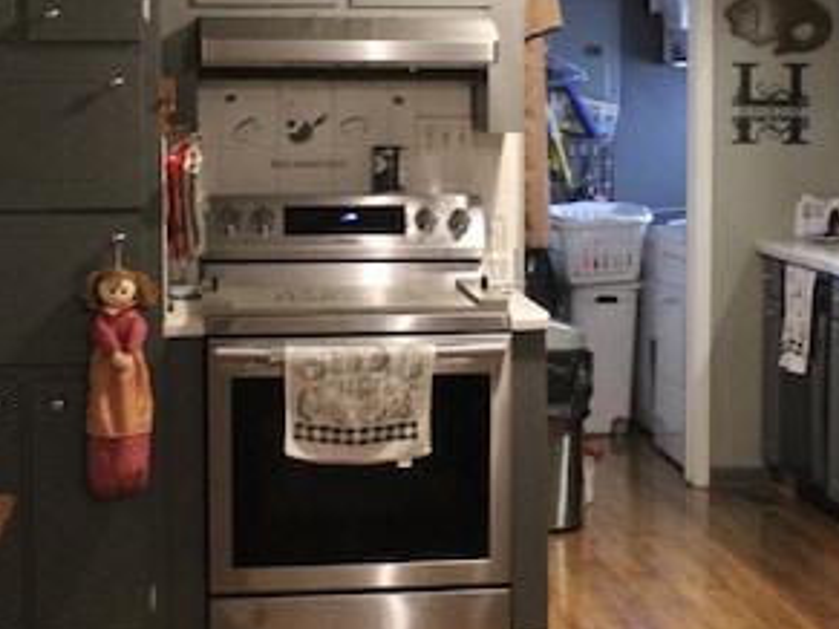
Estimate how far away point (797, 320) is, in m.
6.672
